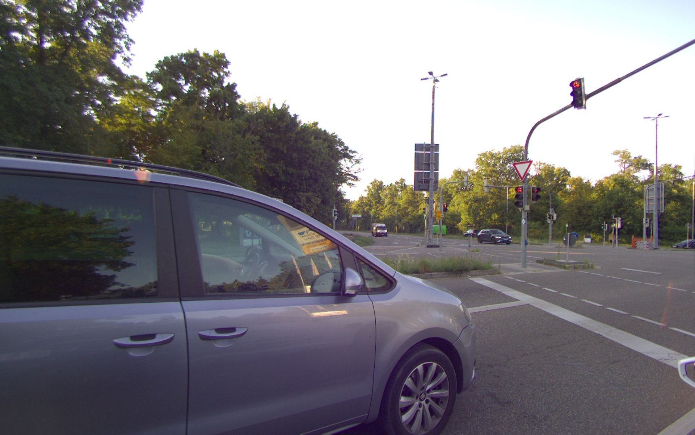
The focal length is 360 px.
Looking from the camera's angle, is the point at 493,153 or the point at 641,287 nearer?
the point at 641,287

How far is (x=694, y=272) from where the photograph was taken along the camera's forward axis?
39.8 ft

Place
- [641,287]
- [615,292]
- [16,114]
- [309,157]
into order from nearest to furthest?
[615,292] < [641,287] < [16,114] < [309,157]

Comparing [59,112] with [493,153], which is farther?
[493,153]

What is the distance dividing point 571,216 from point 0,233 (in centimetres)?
7284

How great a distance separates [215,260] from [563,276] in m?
10.9

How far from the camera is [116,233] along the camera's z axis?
157 cm

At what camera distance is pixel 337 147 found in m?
63.0

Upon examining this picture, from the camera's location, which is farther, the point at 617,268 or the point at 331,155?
the point at 331,155

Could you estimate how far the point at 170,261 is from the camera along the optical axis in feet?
9.64

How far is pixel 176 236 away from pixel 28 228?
55 cm

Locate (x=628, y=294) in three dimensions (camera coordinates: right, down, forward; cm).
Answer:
(621, 159, 795)

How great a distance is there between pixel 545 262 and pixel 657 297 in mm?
7424

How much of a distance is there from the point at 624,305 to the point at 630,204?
7438 centimetres

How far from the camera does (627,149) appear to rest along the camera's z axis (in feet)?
259

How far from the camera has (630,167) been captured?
78.1 m

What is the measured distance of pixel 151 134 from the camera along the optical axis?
4210 cm

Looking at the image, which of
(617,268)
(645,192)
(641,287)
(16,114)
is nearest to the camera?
(641,287)

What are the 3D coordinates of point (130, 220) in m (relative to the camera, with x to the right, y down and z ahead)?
(-0.99, 0.00, 1.61)

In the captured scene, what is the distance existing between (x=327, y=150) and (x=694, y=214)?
64.9 m

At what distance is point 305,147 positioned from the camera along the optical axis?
37.3 meters

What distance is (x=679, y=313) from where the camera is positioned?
20.6 feet

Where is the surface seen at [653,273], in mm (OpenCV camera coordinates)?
(10058, 1707, 11812)
